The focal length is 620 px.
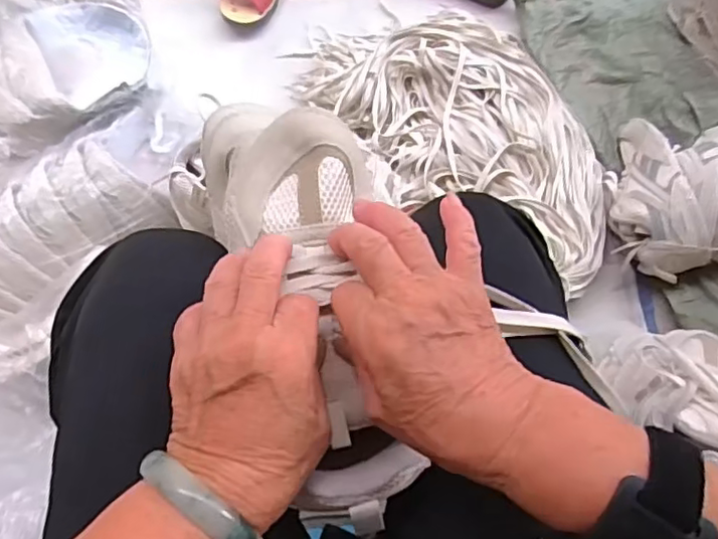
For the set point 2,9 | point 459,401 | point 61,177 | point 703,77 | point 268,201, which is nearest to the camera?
point 459,401

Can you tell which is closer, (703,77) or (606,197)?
(606,197)

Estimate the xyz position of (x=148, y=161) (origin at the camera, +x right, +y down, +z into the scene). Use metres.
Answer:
(-0.292, -0.150, 0.841)

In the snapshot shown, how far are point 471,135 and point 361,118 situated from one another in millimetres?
163

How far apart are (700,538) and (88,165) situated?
0.715 meters

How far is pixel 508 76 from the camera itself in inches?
33.03

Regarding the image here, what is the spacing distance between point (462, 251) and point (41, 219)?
0.579 m

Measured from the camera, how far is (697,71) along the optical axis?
964 millimetres

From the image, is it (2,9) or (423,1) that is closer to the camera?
(2,9)

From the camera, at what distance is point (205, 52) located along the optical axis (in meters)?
0.952

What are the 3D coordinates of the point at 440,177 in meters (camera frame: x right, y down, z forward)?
(0.110, -0.124, 0.830)

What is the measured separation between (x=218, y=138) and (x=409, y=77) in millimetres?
535

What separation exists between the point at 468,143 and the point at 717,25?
451mm

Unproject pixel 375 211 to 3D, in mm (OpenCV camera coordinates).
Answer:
(9, -31, 326)

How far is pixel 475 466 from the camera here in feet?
0.872

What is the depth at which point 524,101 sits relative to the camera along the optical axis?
831 millimetres

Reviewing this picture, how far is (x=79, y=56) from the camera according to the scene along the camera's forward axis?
80.5 centimetres

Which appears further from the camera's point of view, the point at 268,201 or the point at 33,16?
the point at 33,16

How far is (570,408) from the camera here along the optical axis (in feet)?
0.861

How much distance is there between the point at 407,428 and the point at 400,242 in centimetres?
8.8

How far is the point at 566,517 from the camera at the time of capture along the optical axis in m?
0.248

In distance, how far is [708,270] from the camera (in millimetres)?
834

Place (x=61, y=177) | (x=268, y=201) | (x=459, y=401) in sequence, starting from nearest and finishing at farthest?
(x=459, y=401) → (x=268, y=201) → (x=61, y=177)
